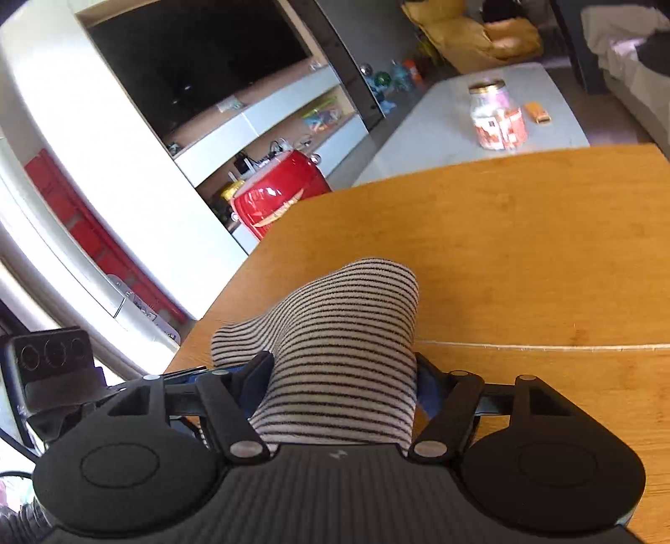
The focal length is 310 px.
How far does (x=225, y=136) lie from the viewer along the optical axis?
162.1 cm

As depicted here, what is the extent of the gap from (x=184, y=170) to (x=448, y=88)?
4.521ft

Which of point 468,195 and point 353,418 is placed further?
point 468,195

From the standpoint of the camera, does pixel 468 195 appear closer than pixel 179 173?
Yes

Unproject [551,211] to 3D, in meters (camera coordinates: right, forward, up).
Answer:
(0.192, 0.230, 0.066)

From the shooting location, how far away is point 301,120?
2.395 meters

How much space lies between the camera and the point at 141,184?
4.206ft

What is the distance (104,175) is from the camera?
1144 millimetres

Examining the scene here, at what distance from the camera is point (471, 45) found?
149.2 centimetres

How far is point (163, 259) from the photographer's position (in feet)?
4.703

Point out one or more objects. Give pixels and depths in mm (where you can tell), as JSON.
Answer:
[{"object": "red case", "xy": [276, 201], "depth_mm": 748}, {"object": "jar", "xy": [498, 116], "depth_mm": 520}, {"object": "striped garment", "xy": [348, 314]}, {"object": "wooden table", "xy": [524, 251], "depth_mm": 219}]

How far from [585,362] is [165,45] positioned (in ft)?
7.307

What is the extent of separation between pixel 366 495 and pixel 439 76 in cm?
458.0

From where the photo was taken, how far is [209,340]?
14.51 inches

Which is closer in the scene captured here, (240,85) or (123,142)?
(123,142)

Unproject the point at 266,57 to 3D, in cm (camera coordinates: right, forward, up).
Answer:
(-54.5, 186.4, 171.2)

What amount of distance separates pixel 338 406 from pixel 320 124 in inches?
107.46

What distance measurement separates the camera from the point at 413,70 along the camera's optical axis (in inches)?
141.98
